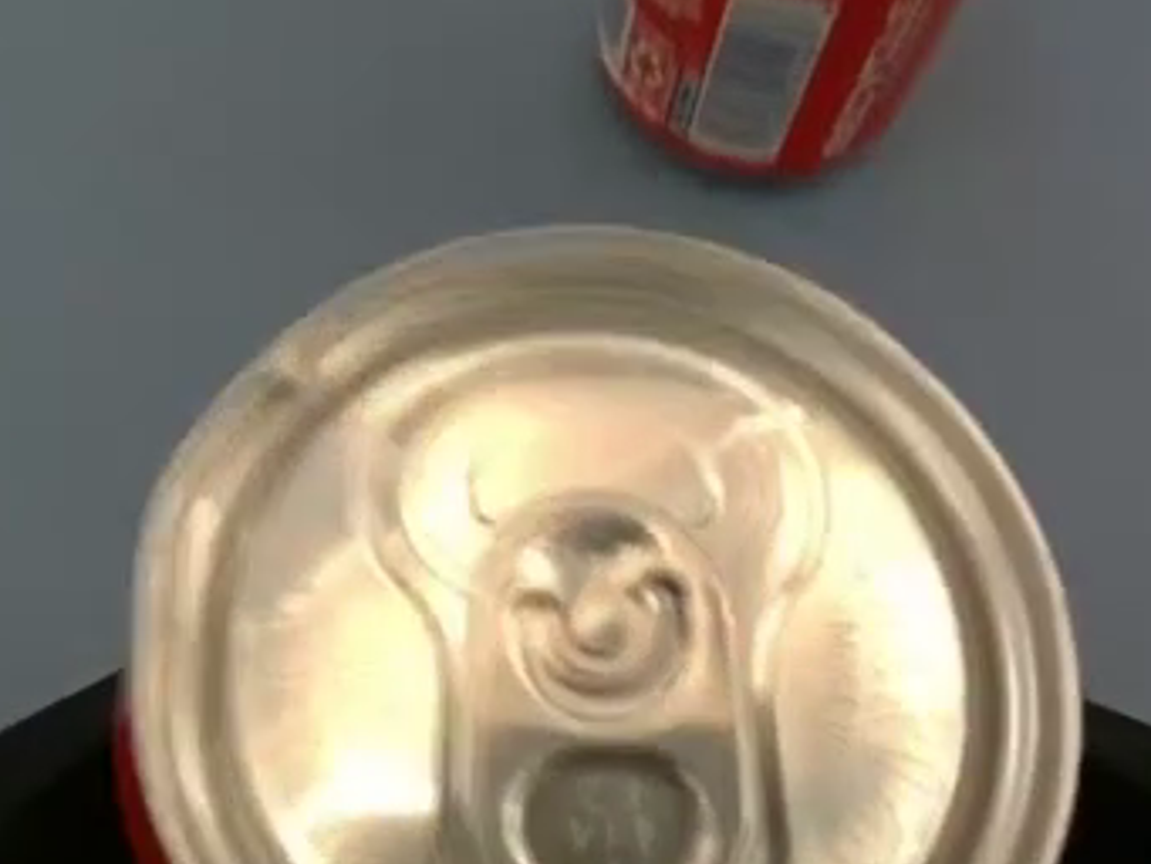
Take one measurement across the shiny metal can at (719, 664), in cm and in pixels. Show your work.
Physical size ≈ 6.3 cm
Endpoints: (133, 664), (1071, 664)
Apparent size = 1071 - 133 = 938 px
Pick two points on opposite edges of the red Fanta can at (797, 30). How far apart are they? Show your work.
Physical size ≈ 6.4 cm
Endpoints: (602, 30), (943, 30)
Apparent size = 943 - 602 = 341 px
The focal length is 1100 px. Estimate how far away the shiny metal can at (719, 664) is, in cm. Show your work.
Depth = focal length × physical size / apparent size = 1100 × 6.3 / 938 = 7.4 cm
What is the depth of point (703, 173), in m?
0.247
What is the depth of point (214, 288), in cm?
23.6
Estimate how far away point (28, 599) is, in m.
0.208
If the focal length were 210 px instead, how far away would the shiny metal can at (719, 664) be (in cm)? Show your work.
Depth = focal length × physical size / apparent size = 210 × 6.3 / 938 = 1.4 cm
